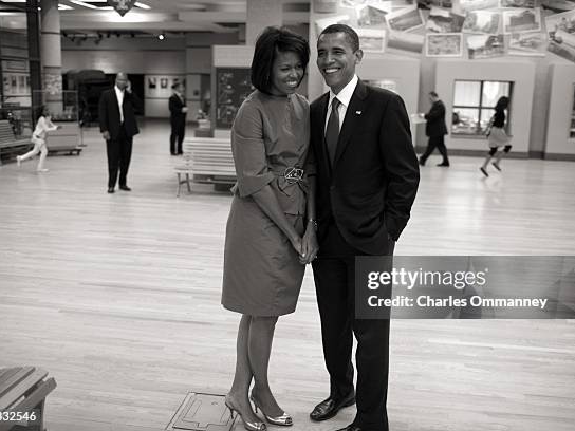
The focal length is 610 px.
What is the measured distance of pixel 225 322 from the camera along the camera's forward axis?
14.5 ft

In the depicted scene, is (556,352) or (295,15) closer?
(556,352)

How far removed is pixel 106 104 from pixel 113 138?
55 centimetres

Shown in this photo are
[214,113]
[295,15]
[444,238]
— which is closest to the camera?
[444,238]

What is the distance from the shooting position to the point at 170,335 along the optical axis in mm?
4130

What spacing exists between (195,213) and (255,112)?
19.8 ft

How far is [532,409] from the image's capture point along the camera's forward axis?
10.4ft

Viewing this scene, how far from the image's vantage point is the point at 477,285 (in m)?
2.86

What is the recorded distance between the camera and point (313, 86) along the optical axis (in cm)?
1785

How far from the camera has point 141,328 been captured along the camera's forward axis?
13.9 ft

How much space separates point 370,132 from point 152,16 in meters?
22.5

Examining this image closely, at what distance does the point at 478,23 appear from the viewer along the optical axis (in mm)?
17153

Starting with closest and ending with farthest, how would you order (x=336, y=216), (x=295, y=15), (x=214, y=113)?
(x=336, y=216) → (x=214, y=113) → (x=295, y=15)

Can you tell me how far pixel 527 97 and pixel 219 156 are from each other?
11.0 meters

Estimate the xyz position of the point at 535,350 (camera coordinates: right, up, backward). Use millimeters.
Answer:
(1627, -885, -3995)

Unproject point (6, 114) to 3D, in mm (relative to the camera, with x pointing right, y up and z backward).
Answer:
(-7144, 2570, -15707)

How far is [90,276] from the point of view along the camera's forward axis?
5.49 metres

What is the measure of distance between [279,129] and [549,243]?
5.47 meters

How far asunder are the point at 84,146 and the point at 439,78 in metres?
10.4

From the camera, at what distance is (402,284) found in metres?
2.84

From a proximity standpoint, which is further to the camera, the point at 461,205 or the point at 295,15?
the point at 295,15

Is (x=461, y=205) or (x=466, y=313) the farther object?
(x=461, y=205)

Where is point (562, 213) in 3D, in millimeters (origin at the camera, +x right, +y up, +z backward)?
(4036, 23, -8915)
